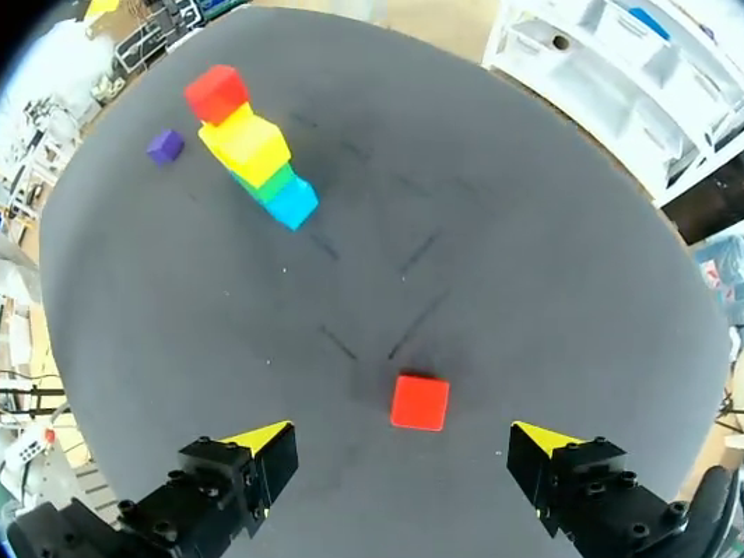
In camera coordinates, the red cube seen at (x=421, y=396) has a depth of 17 cm.
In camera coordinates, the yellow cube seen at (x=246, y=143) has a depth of 12 cm.
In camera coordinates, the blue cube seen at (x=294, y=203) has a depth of 19 cm.
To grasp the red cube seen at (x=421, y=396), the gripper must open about 3 cm.
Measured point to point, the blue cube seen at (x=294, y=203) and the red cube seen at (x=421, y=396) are 16 cm apart.
